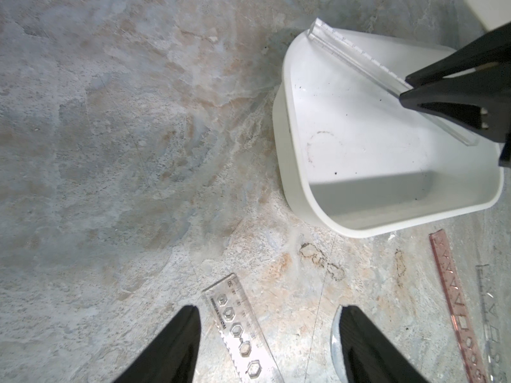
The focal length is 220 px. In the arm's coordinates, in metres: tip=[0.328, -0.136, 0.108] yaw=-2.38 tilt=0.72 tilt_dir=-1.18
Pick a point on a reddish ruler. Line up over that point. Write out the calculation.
Reddish ruler: at (447, 270)
Going straight down, the gripper lands at: (235, 279)
Gap right in the image ≈ 0.271 m
Gap up in the image ≈ -0.004 m
Image right, in the arm's axes = (cos(yaw), sin(yaw)) = (cos(-2.38), sin(-2.38)) = (-0.724, -0.690)
Image up, in the arm's axes = (-sin(yaw), cos(yaw)) = (0.690, -0.724)
Move = gap right * image right + gap up * image up = 0.271 * (-0.724, -0.690) + (-0.004) * (0.690, -0.724) = (-0.199, -0.184) m
Goal = tip + move = (0.328, -0.136) + (-0.199, -0.184) = (0.129, -0.320) m
Length of the move = sqrt((-0.199)^2 + (-0.184)^2) = 0.271 m
Lined up before the move (within 0.02 m)? 0.271 >= 0.02, so no
